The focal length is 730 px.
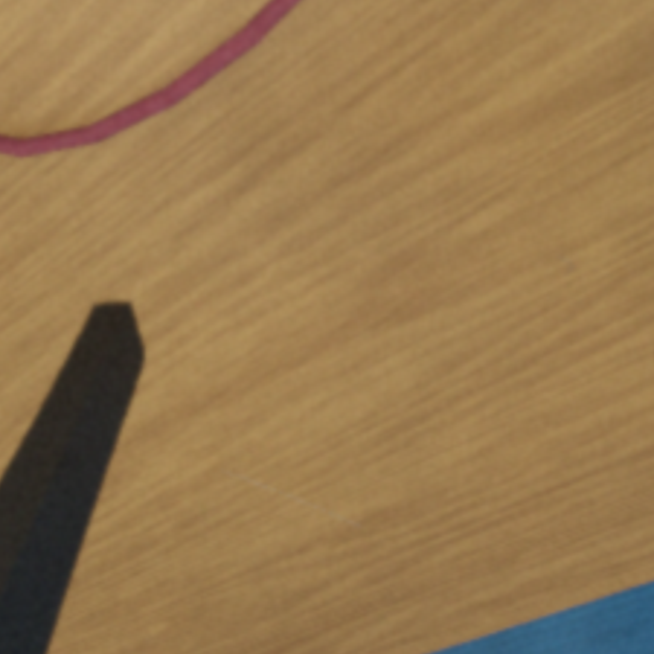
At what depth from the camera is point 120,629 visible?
0.263 meters

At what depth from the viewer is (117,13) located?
0.111 m

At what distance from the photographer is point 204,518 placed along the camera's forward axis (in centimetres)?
21.3

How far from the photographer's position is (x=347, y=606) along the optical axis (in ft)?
0.789
